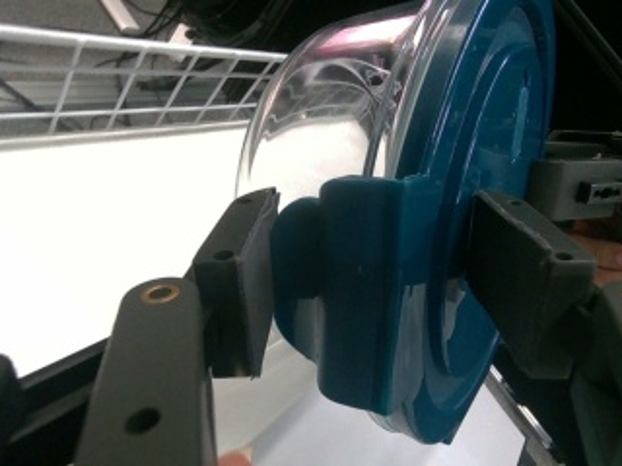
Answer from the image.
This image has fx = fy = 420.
How far is the surface at (444,354) beyond the blue lid at (463,142) as seen from the camera?
Answer:
2.2 cm
Report the depth value at the surface at (214,243).
Answer:
8.5 cm
The surface at (247,35) further away than the surface at (372,426)?
Answer:
Yep
